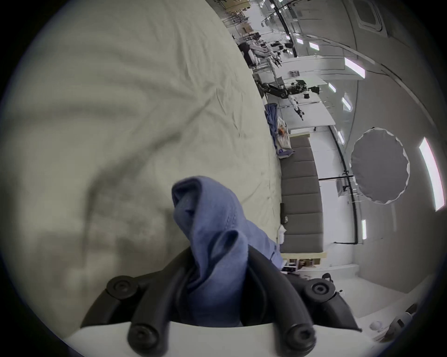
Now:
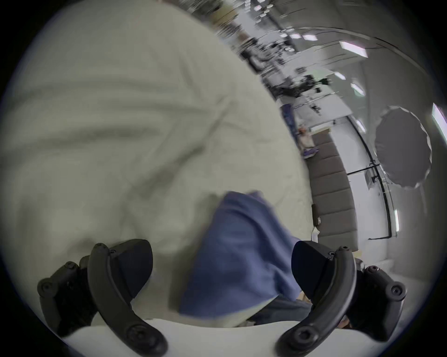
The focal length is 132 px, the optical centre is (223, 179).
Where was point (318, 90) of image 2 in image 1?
[306, 96]
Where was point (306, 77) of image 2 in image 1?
[298, 81]
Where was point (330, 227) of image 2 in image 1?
[297, 227]
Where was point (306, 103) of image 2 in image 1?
[291, 106]
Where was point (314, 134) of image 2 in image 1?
[293, 136]
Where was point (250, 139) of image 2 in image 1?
[230, 131]
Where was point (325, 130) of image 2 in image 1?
[304, 134]
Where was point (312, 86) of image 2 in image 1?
[302, 91]
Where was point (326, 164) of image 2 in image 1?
[300, 167]
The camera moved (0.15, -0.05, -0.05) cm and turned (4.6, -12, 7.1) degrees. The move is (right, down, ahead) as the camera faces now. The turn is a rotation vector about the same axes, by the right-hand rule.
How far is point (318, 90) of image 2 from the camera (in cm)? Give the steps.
Match in image 1: (306, 96)
Lens distortion: too large to triangulate
Depth: about 166.0 cm
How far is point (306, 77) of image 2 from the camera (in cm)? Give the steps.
Match in image 1: (298, 81)
Lens distortion: too large to triangulate
Depth: about 174.5 cm
